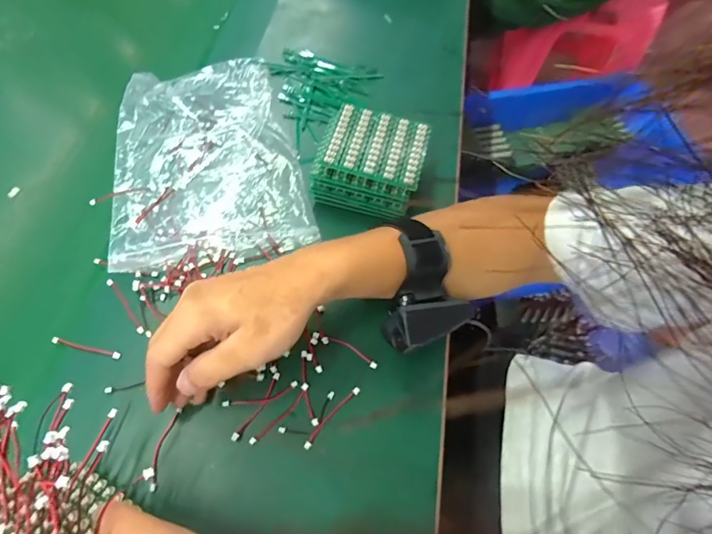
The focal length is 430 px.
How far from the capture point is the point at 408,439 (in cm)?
33.2

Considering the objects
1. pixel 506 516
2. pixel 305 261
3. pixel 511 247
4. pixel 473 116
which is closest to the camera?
pixel 305 261

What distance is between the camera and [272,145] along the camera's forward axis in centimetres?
43.6

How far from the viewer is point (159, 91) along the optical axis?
0.446 m

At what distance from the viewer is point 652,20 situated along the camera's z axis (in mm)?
1159

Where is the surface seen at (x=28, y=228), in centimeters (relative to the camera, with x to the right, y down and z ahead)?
(-47.5, -5.6, 60.5)

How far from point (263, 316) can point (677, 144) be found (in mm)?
977

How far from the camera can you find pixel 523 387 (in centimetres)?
49.0

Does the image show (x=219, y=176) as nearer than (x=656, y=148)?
Yes

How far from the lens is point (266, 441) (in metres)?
0.308

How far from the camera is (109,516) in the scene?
21.9cm

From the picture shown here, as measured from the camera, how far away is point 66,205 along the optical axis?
2.045 feet

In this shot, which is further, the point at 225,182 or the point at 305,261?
the point at 225,182

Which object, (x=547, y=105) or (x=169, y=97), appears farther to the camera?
(x=547, y=105)

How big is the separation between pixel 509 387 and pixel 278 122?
1.277 ft

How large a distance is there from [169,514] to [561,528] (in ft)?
1.156

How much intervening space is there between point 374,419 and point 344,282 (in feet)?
0.384

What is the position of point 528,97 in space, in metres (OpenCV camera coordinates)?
(0.347, -0.343, 0.889)

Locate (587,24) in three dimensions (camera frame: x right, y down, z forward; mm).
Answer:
(634, -668, 1213)

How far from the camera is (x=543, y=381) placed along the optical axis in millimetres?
501

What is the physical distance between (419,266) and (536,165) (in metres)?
0.708

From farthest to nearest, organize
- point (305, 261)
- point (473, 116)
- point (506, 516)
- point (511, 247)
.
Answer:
point (473, 116)
point (506, 516)
point (511, 247)
point (305, 261)

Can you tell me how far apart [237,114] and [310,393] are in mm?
301
